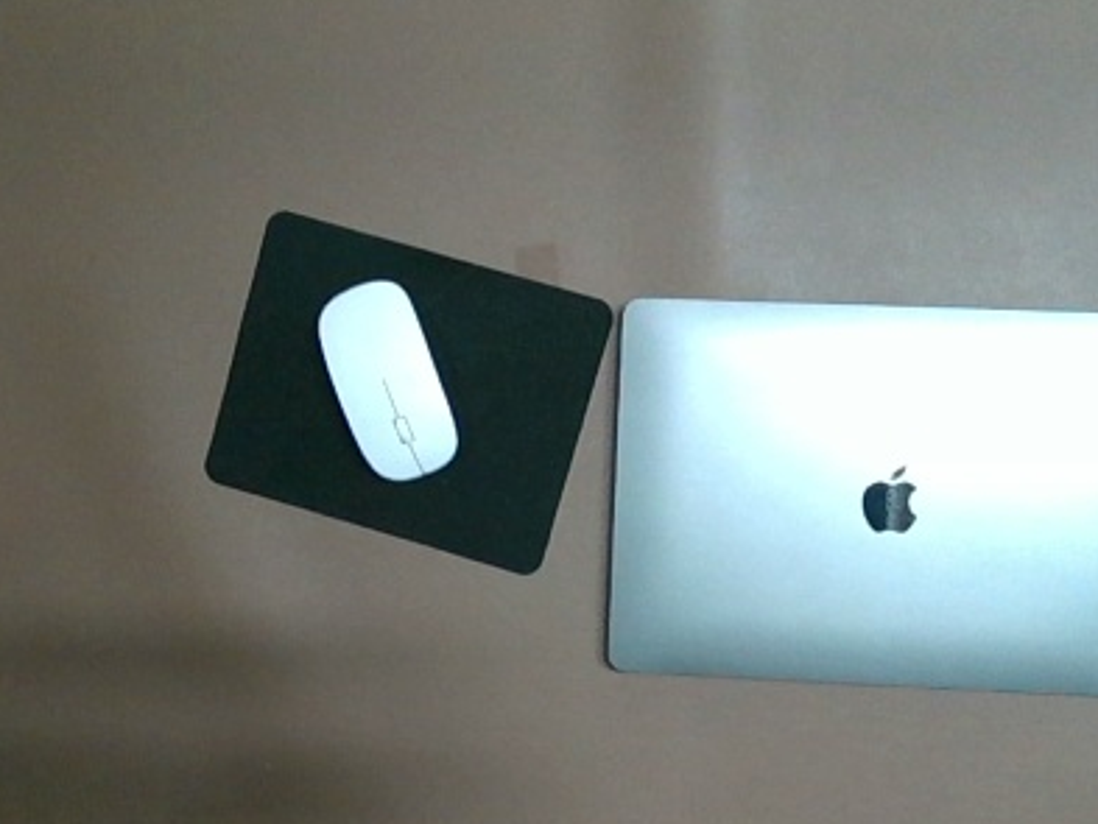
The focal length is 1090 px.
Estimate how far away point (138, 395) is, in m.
0.638
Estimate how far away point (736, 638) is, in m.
0.618
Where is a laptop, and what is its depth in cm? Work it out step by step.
Location: (873, 493)
Opposite edges: (886, 682), (903, 308)
Size in pixels = sqrt((903 - 886)**2 + (682 - 308)**2) = 374 px
Physical size ~ 20.8 cm
Depth = focal length * physical size / size in pixels = 1090 * 20.8 / 374 = 60.6 cm
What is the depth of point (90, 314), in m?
0.634
